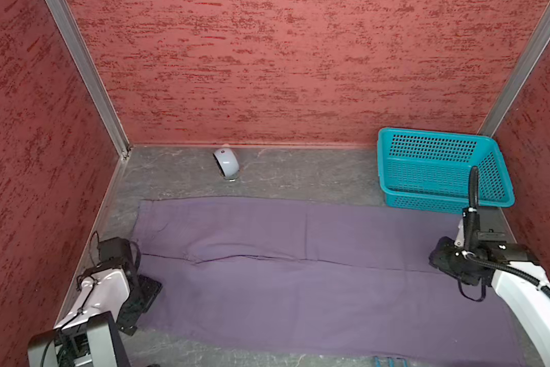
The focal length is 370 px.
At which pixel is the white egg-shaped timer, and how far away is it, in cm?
(225, 158), 108.9 cm
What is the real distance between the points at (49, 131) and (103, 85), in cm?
26.4
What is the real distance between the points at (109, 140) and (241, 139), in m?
0.426
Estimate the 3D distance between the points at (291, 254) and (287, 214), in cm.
13.1
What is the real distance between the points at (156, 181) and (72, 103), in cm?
31.0
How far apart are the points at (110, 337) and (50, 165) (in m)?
0.610
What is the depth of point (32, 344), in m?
0.432
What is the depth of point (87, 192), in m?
1.075
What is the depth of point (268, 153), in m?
1.229
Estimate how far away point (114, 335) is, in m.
0.452
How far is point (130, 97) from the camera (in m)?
1.120
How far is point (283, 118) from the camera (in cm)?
117.7
